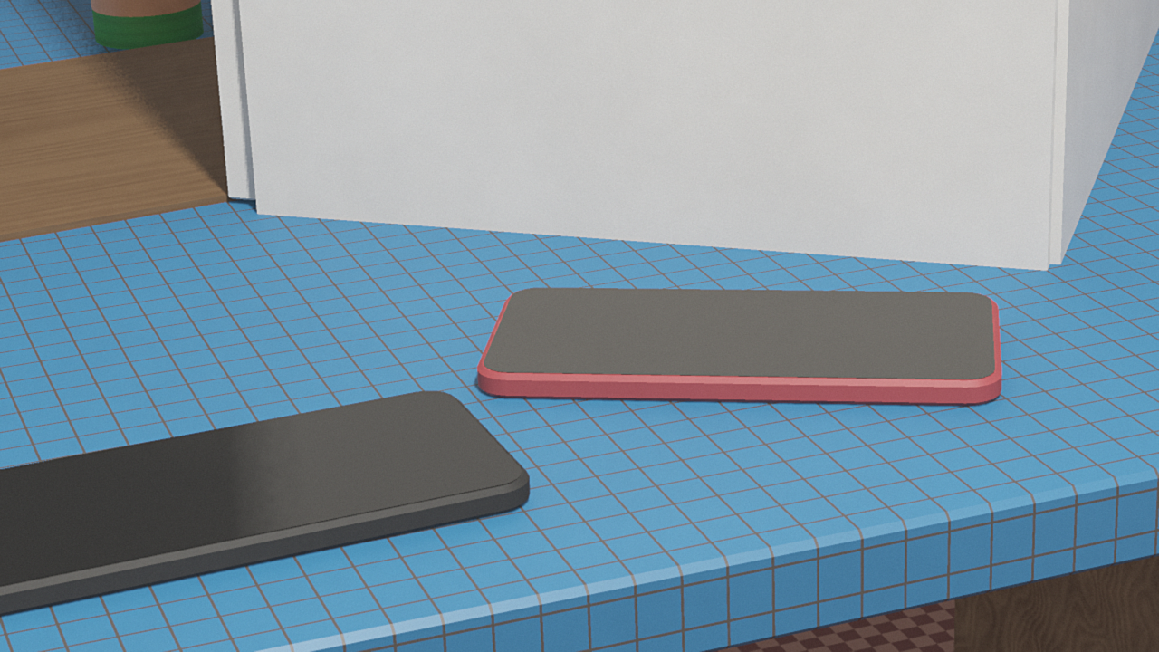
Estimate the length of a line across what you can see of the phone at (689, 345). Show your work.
True size ≈ 15.5 cm
Edges: (487, 343), (1000, 349)
Apparent size = √((1000 - 487)² + (349 - 343)²) = 513 px
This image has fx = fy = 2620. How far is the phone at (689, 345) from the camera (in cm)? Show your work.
Depth = focal length · true size / apparent size = 2620 · 15.5 / 513 = 79.2 cm
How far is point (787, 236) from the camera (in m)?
0.890
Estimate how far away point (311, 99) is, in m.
0.927
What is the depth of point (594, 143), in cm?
89.9
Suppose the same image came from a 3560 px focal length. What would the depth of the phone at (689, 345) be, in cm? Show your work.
Depth = focal length · true size / apparent size = 3560 · 15.5 / 513 = 107.6 cm
